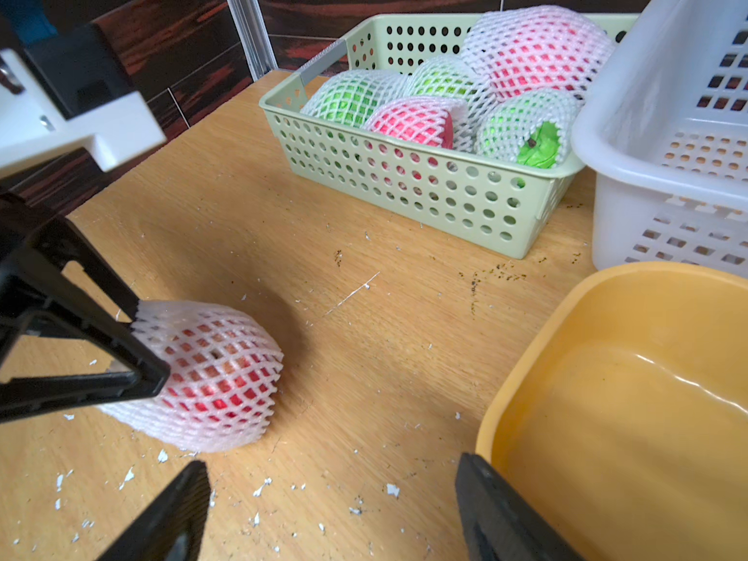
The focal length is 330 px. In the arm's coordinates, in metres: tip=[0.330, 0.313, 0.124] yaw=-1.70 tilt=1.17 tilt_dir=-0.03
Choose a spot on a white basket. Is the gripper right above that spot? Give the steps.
White basket: pixel (682, 122)
Spot straight below the gripper: (374, 525)
Offset right in the picture ≈ 0.295 m
Offset up in the picture ≈ 0.267 m
Picture right, in the arm's axes = (cos(yaw), sin(yaw)) = (cos(-1.70), sin(-1.70)) = (-0.129, -0.992)
Picture up, in the arm's axes = (-sin(yaw), cos(yaw)) = (0.992, -0.129)
Move = offset right × picture right + offset up × picture up = 0.295 × (-0.129, -0.992) + 0.267 × (0.992, -0.129) = (0.227, -0.327) m
New position = tip + move = (0.330, 0.313) + (0.227, -0.327) = (0.557, -0.014) m
Length of the move = √(0.227² + (-0.327)²) = 0.398 m
Lined up (within 0.02 m)? 0.398 ≥ 0.02, so no
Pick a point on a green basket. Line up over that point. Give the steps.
Green basket: pixel (488, 201)
Spot straight below the gripper: (374, 525)
Offset right in the picture ≈ 0.102 m
Offset up in the picture ≈ 0.173 m
Picture right, in the arm's axes = (cos(yaw), sin(yaw)) = (cos(-1.70), sin(-1.70)) = (-0.129, -0.992)
Picture up, in the arm's axes = (-sin(yaw), cos(yaw)) = (0.992, -0.129)
Move = offset right × picture right + offset up × picture up = 0.102 × (-0.129, -0.992) + 0.173 × (0.992, -0.129) = (0.158, -0.124) m
New position = tip + move = (0.330, 0.313) + (0.158, -0.124) = (0.488, 0.189) m
Length of the move = √(0.158² + (-0.124)²) = 0.201 m
Lined up already (within 0.02 m)? 0.201 ≥ 0.02, so no
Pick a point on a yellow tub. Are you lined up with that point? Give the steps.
Yellow tub: pixel (633, 430)
Spot straight below the gripper: (374, 525)
Offset right in the picture ≈ 0.143 m
Offset up in the picture ≈ 0.038 m
Picture right, in the arm's axes = (cos(yaw), sin(yaw)) = (cos(-1.70), sin(-1.70)) = (-0.129, -0.992)
Picture up, in the arm's axes = (-sin(yaw), cos(yaw)) = (0.992, -0.129)
Move = offset right × picture right + offset up × picture up = 0.143 × (-0.129, -0.992) + 0.038 × (0.992, -0.129) = (0.019, -0.147) m
New position = tip + move = (0.330, 0.313) + (0.019, -0.147) = (0.349, 0.166) m
Length of the move = √(0.019² + (-0.147)²) = 0.148 m
Lined up (within 0.02 m)? 0.148 ≥ 0.02, so no
